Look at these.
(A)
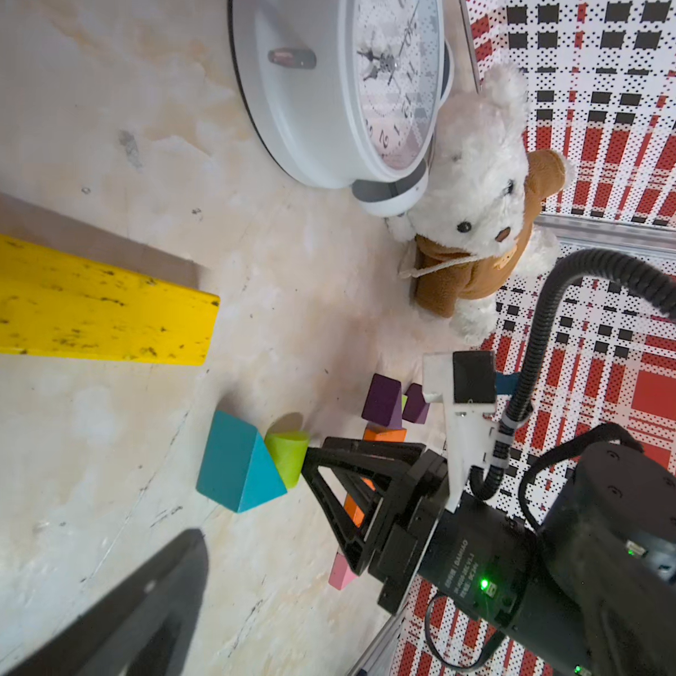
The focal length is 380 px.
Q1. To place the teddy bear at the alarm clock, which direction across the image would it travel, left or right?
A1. left

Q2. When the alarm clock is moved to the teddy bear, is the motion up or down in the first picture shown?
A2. down

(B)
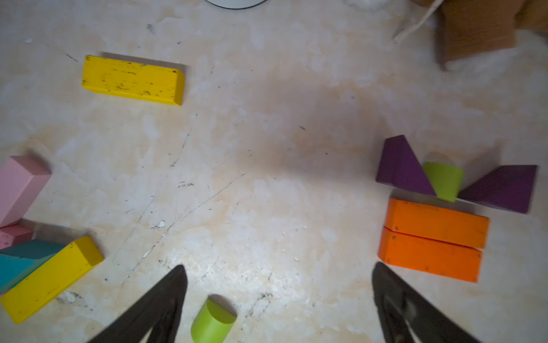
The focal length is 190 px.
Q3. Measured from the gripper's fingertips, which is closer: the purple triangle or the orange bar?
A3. the orange bar

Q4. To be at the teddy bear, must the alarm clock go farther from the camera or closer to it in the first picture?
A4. farther

